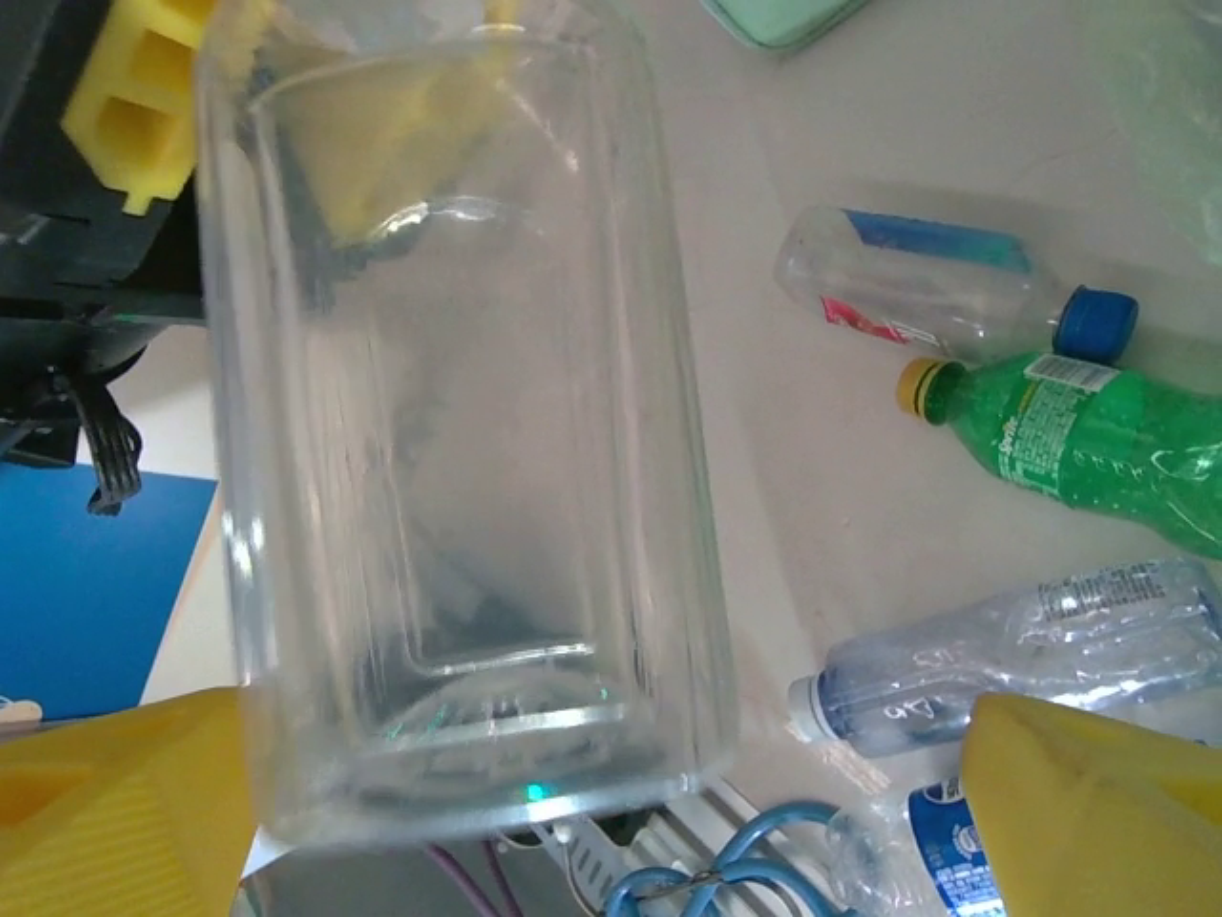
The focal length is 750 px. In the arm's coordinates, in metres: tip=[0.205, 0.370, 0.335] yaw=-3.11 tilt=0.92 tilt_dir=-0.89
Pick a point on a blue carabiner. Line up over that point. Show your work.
Blue carabiner: at (751, 833)
Where the gripper would land: (1031, 660)
Offset right in the image ~ -0.150 m
Offset up in the image ~ -0.095 m
Image right, in the arm's axes = (cos(yaw), sin(yaw)) = (cos(-3.11), sin(-3.11)) = (-1.000, -0.032)
Image up, in the arm's axes = (-sin(yaw), cos(yaw)) = (0.032, -1.000)
Move = offset right * image right + offset up * image up = -0.150 * (-1.000, -0.032) + (-0.095) * (0.032, -1.000) = (0.147, 0.100) m
New position = tip + move = (0.205, 0.370) + (0.147, 0.100) = (0.352, 0.470) m
Distance to move = sqrt(0.147**2 + 0.100**2) = 0.178 m
Lined up already (within 0.02 m)? 0.178 >= 0.02, so no
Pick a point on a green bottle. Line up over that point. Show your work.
Green bottle: at (1089, 430)
Where the gripper would land: (1031, 660)
Offset right in the image ~ 0.032 m
Offset up in the image ~ 0.087 m
Image right, in the arm's axes = (cos(yaw), sin(yaw)) = (cos(-3.11), sin(-3.11)) = (-1.000, -0.032)
Image up, in the arm's axes = (-sin(yaw), cos(yaw)) = (0.032, -1.000)
Move = offset right * image right + offset up * image up = 0.032 * (-1.000, -0.032) + 0.087 * (0.032, -1.000) = (-0.029, -0.088) m
New position = tip + move = (0.205, 0.370) + (-0.029, -0.088) = (0.176, 0.282) m
Distance to move = sqrt((-0.029)**2 + (-0.088)**2) = 0.093 m
Lined up already (within 0.02 m)? 0.093 >= 0.02, so no
